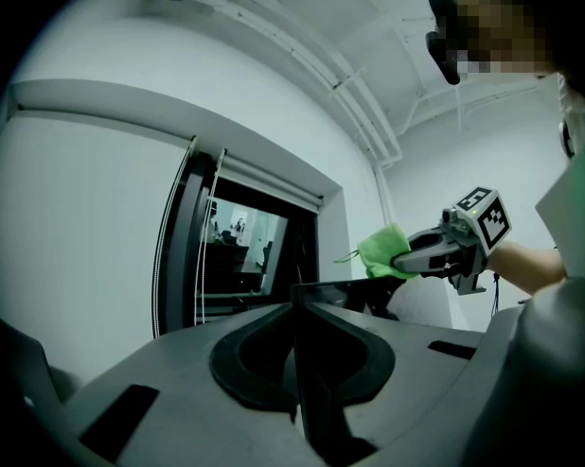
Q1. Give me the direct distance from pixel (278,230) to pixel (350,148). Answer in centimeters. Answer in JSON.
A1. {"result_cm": 117.0}

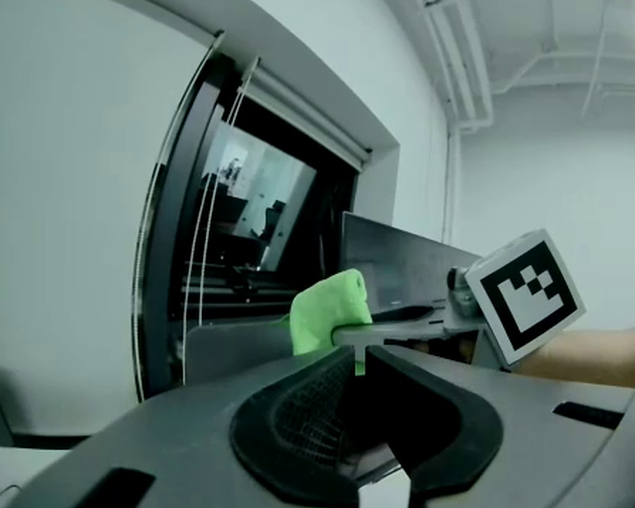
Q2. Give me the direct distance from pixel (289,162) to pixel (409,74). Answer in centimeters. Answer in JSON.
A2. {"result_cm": 97.5}

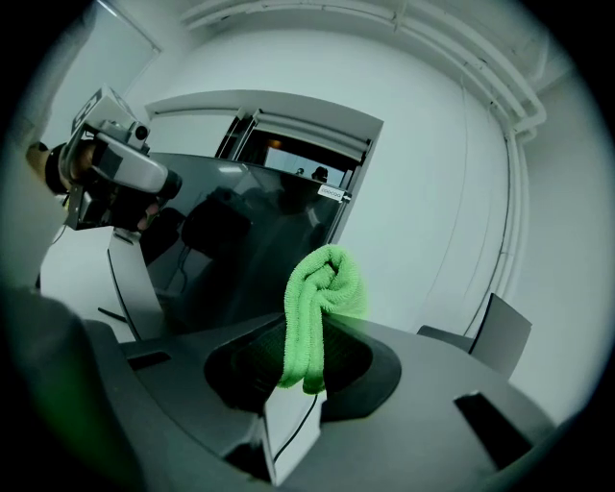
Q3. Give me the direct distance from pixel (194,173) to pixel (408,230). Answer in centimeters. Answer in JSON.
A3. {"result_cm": 70.2}

